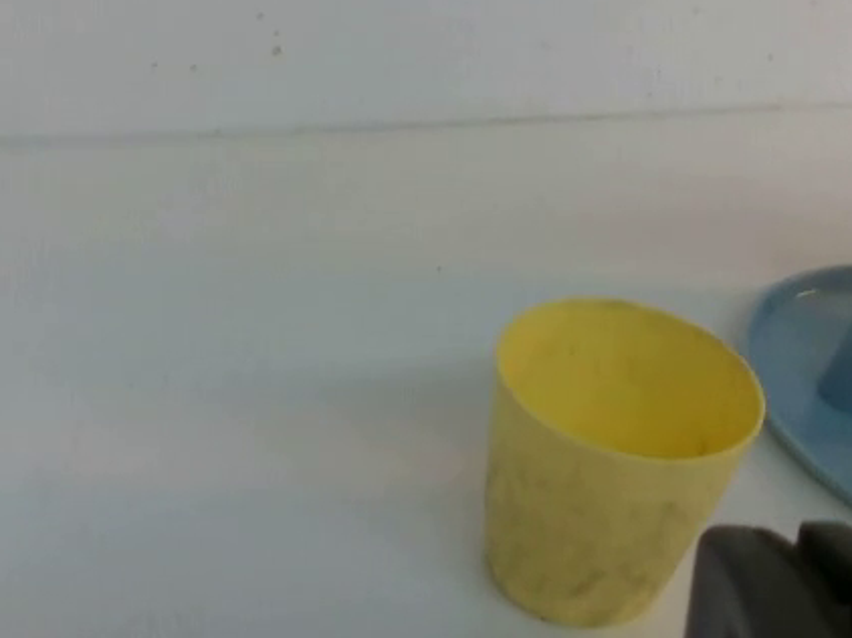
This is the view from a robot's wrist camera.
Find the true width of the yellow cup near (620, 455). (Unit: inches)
Approximately 2.8 inches.
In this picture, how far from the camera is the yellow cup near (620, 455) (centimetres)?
Approximately 33.7 centimetres.
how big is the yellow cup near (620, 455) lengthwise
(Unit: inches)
Approximately 4.0 inches.
